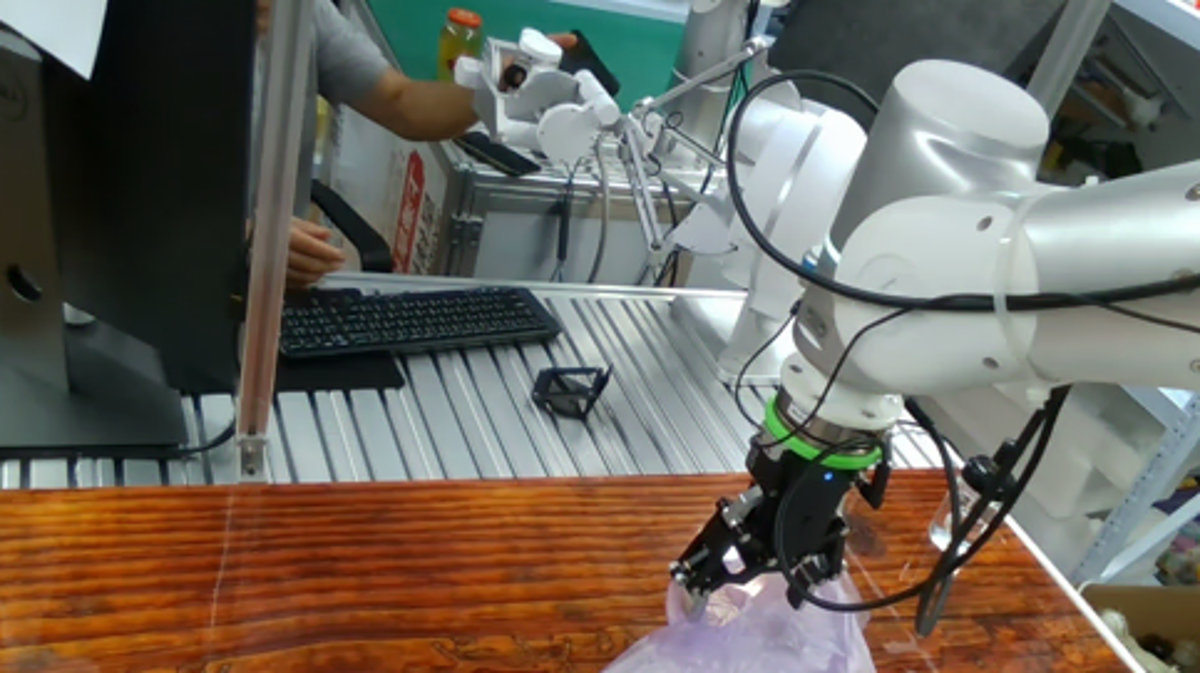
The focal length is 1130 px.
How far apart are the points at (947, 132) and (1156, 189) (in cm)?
18.8
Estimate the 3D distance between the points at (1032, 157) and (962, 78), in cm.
6.1
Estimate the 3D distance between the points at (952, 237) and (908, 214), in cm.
2.9
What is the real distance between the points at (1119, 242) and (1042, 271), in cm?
3.6
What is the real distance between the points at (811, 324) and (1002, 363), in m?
0.236
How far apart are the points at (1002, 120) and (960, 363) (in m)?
0.176
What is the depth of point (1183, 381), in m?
0.470
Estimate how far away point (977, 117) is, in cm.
62.5
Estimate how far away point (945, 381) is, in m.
0.546
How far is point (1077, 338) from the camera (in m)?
0.485
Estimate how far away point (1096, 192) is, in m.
0.486
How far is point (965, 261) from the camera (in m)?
0.517
